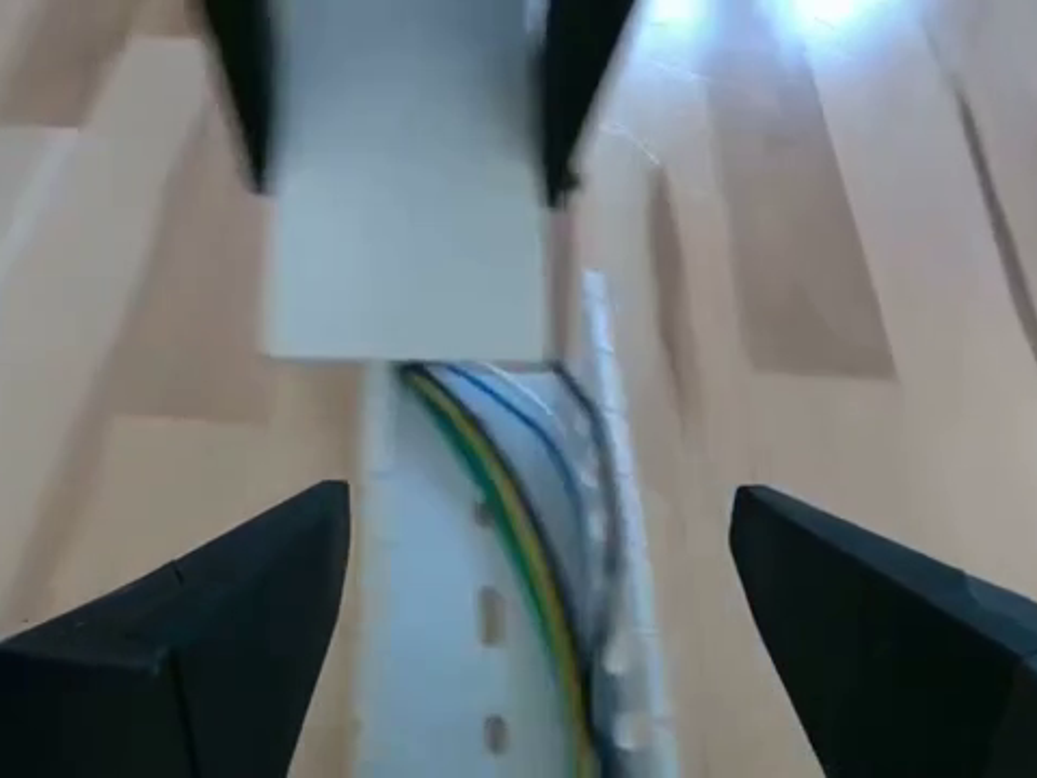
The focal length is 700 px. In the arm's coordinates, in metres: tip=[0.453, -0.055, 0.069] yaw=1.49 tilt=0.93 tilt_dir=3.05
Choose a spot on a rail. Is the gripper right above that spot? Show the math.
Rail: at (433, 627)
Where the gripper would land: (521, 639)
Error right in the image ≈ -0.022 m
Error up in the image ≈ 0.002 m
Image right, in the arm's axes = (cos(yaw), sin(yaw)) = (cos(1.49), sin(1.49)) = (0.081, 0.997)
Image up, in the arm's axes = (-sin(yaw), cos(yaw)) = (-0.997, 0.081)
Move = error right * image right + error up * image up = -0.022 * (0.081, 0.997) + 0.002 * (-0.997, 0.081) = (-0.004, -0.022) m
Target = tip + move = (0.453, -0.055) + (-0.004, -0.022) = (0.449, -0.077) m
Length of the move = sqrt((-0.004)^2 + (-0.022)^2) = 0.022 m
Lined up (within 0.02 m)? 0.022 >= 0.02, so no
